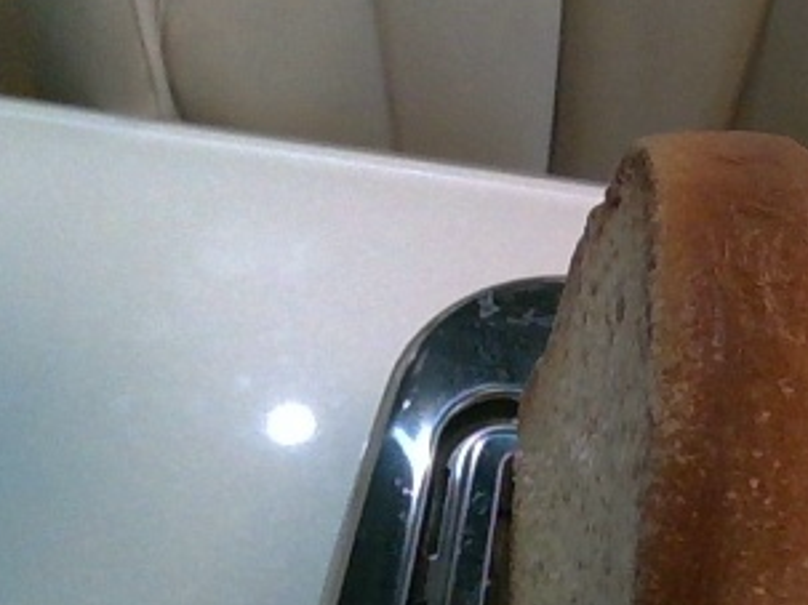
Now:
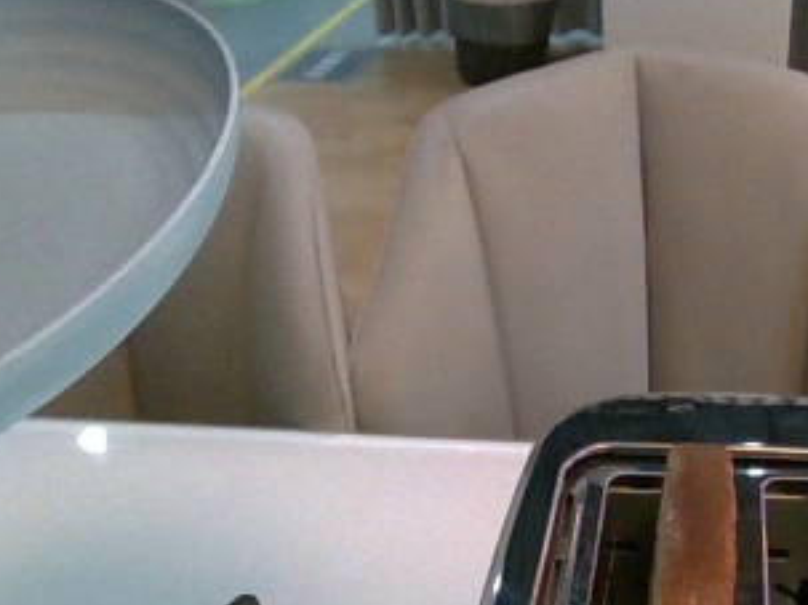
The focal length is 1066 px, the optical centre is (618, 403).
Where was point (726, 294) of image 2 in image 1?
out of view
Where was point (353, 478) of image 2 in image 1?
[168, 194]
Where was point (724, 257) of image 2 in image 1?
out of view
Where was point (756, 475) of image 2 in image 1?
hidden
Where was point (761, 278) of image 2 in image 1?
out of view
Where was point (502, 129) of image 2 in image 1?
out of view
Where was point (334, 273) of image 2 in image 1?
out of view
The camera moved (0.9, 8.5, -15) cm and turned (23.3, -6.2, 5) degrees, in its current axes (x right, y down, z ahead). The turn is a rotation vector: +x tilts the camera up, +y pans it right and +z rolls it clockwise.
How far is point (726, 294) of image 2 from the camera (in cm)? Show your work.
Same point in image 1: out of view, so can't triangulate
Estimated depth ≈ 88.9 cm
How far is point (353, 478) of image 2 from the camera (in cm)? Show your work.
Same point in image 1: (168, 194)
Lens distortion: small
With the camera's turn undone = (168, 194) rotated by (-23.3, 6.2, -5) degrees = (299, 668)
Shift in y = 668 − 478 = 190 px
Pixels from centre = 668 − 403 = 265 px
Depth = (focal length × move down − pixels from centre × move ahead) / shift = (1066 × 8.5 − 265 × (-15)) / 190 = (9061 − (-3975)) / 190 = 13036 / 190 = 68.6 cm
